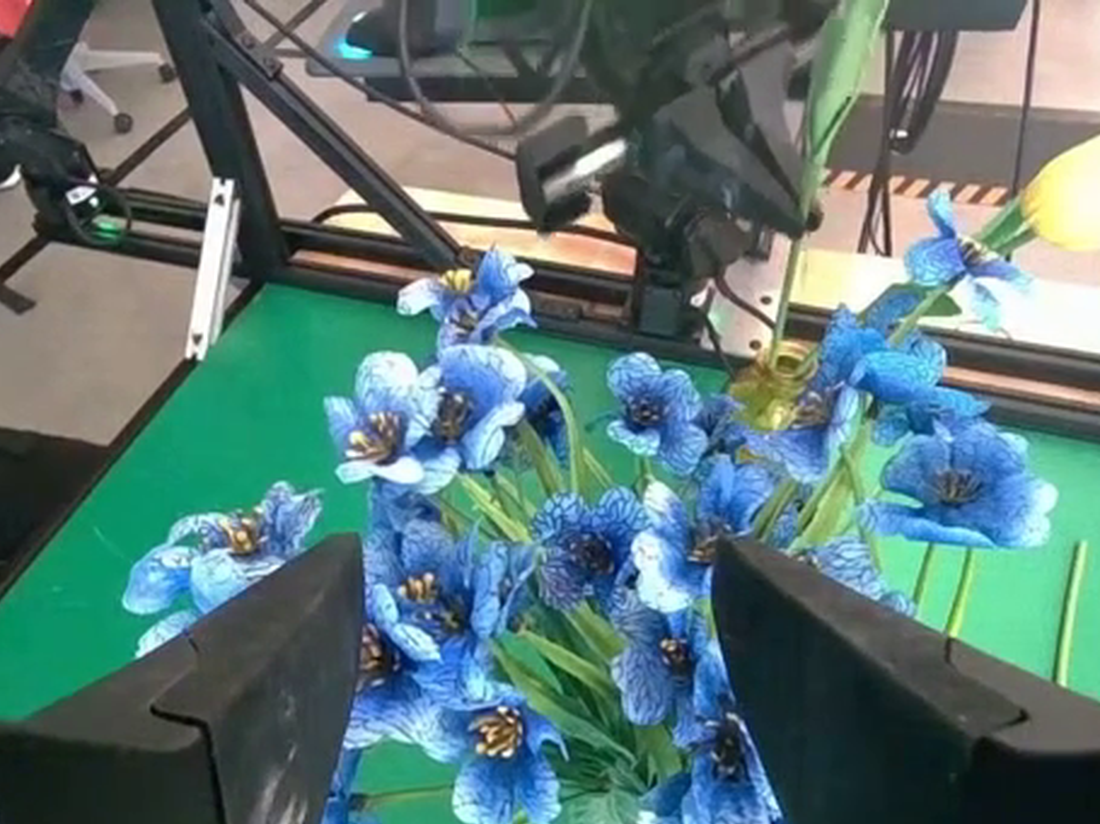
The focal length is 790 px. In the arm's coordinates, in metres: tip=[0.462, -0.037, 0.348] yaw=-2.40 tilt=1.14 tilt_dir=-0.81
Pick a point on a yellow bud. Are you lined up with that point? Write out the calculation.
Yellow bud: pixel (1096, 194)
Where the gripper would land, going straight down: (537, 735)
Error right in the image ≈ 0.148 m
Error up in the image ≈ 0.118 m
Image right, in the arm's axes = (cos(yaw), sin(yaw)) = (cos(-2.40), sin(-2.40)) = (-0.737, -0.675)
Image up, in the arm's axes = (-sin(yaw), cos(yaw)) = (0.675, -0.737)
Move = error right × image right + error up × image up = 0.148 × (-0.737, -0.675) + 0.118 × (0.675, -0.737) = (-0.029, -0.187) m
Goal = tip + move = (0.462, -0.037) + (-0.029, -0.187) = (0.433, -0.224) m
Distance to move = √((-0.029)² + (-0.187)²) = 0.189 m
Lined up (within 0.02 m)? 0.189 ≥ 0.02, so no
